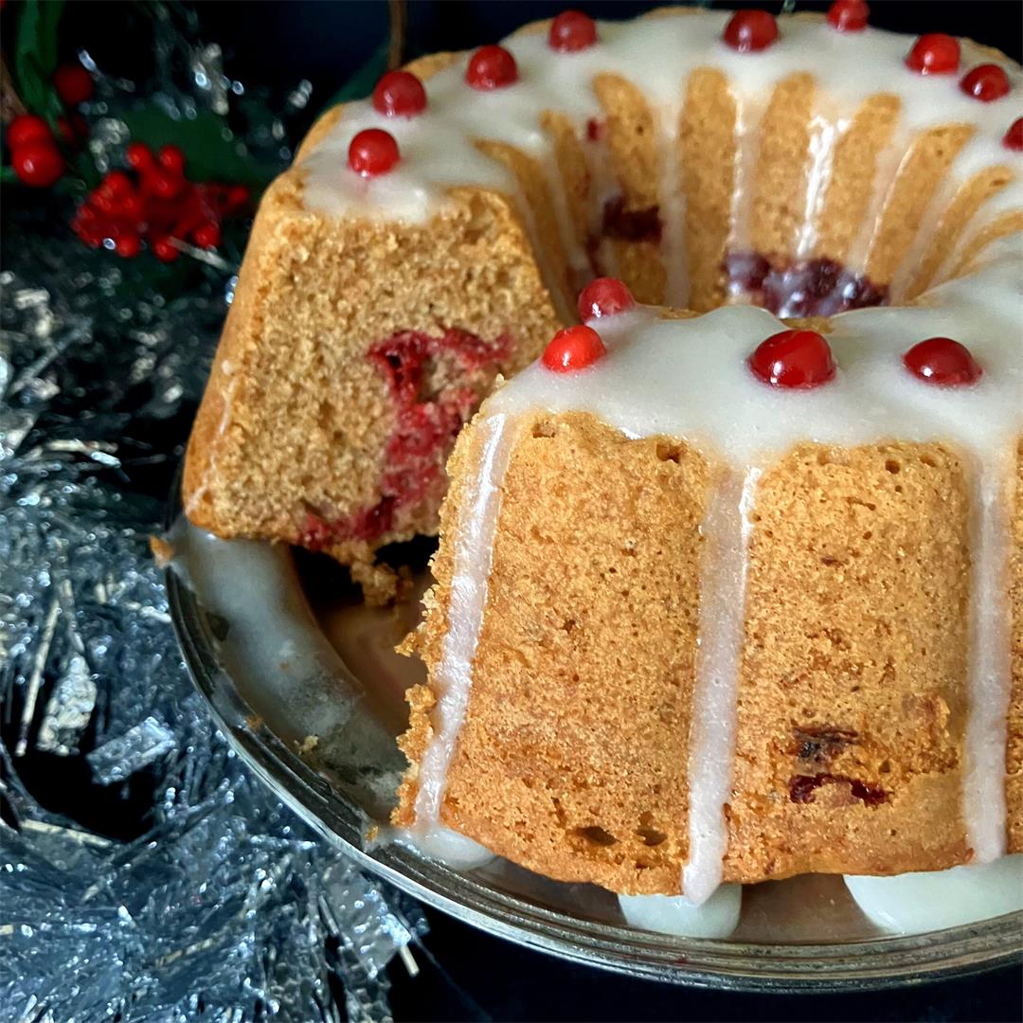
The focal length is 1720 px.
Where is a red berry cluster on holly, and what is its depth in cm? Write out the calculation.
Position in the image: (155, 206)
Edge pixels: (76, 214), (247, 200)
Size in the image = √((247 - 76)² + (214 - 200)²) = 172 px
True size ≈ 4.8 cm
Depth = focal length · true size / size in the image = 1720 · 4.8 / 172 = 48.0 cm
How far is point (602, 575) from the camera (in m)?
0.32
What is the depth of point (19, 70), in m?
0.47
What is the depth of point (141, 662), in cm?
39.4
